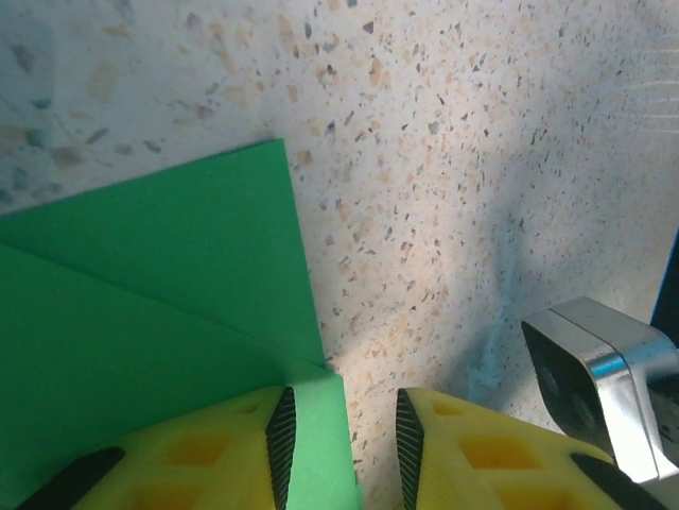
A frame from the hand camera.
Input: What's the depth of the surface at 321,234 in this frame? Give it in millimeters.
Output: About 90 mm from the camera.
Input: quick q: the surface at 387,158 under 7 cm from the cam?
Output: no
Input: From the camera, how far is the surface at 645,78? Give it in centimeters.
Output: Roughly 22 cm.
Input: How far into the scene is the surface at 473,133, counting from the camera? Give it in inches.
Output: Looks like 5 in.
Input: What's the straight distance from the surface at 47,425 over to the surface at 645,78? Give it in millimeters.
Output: Around 293 mm.
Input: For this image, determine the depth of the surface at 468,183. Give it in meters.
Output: Around 0.13 m.
